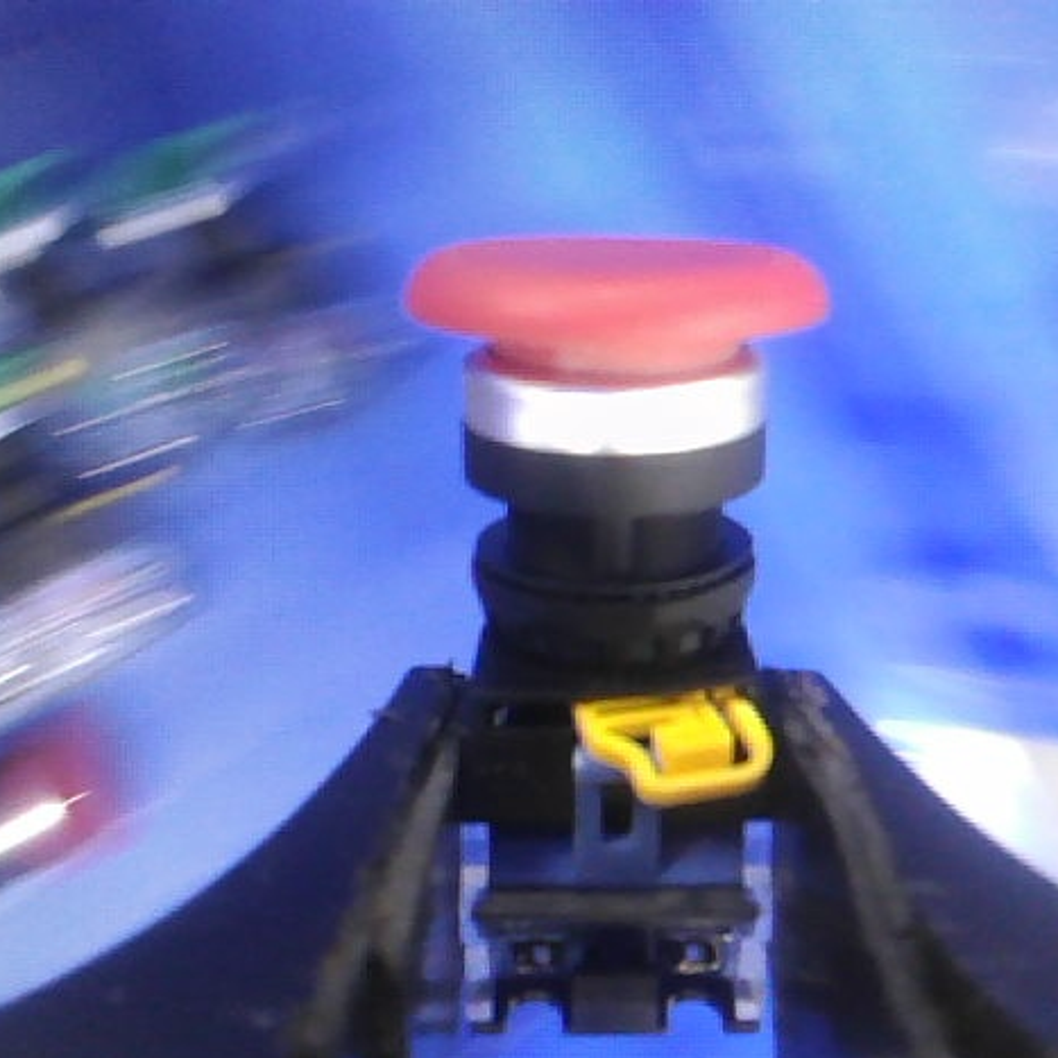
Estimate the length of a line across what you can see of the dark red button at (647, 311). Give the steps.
Real span ~ 3.8 cm
Endpoints: (411, 311), (825, 311)
Span in the image = 825 - 411 = 414 px
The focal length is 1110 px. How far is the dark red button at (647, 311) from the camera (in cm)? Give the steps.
Distance = focal length * real span / span in the image = 1110 * 3.8 / 414 = 10.2 cm
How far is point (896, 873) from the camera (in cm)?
7.9
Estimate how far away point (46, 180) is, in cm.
29.0
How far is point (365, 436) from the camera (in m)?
0.319
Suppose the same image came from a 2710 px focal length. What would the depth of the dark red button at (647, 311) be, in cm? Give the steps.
Distance = focal length * real span / span in the image = 2710 * 3.8 / 414 = 24.9 cm
